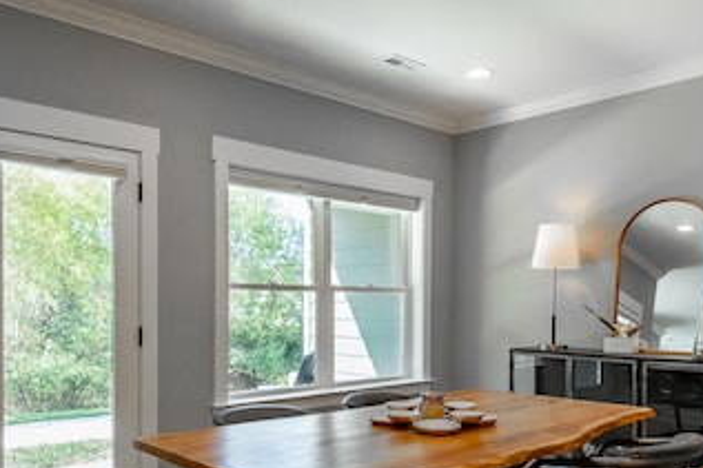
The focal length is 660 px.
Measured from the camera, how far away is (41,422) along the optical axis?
3.07m

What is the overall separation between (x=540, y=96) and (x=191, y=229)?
2662 millimetres

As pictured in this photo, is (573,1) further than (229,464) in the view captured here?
Yes

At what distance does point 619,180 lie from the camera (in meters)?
4.47

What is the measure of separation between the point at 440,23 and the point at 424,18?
0.34ft

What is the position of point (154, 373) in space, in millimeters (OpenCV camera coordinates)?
(-1062, 756, 3441)

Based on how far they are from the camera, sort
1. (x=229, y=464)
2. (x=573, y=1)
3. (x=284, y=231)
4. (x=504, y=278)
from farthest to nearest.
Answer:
(x=504, y=278)
(x=284, y=231)
(x=573, y=1)
(x=229, y=464)

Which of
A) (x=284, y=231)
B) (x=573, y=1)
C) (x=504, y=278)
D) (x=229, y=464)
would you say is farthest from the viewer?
(x=504, y=278)

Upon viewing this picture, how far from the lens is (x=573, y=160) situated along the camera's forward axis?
473cm

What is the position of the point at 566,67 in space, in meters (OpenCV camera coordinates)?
(1.33, -1.01, 4.28)

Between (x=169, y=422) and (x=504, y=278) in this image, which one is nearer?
(x=169, y=422)

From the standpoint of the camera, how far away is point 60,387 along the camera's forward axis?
10.3 feet

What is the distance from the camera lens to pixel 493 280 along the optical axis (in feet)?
16.8

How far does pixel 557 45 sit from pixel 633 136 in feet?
3.04

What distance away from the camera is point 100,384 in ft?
10.8

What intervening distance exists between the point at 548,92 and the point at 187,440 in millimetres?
3643

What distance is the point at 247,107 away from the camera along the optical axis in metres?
4.07

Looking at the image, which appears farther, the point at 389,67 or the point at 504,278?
the point at 504,278

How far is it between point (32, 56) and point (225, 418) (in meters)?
1.97

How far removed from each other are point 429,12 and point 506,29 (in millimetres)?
493

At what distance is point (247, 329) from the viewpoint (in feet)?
13.1

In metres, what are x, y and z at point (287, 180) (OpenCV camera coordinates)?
(-0.41, -0.32, 4.23)

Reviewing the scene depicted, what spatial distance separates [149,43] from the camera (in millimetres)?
3640
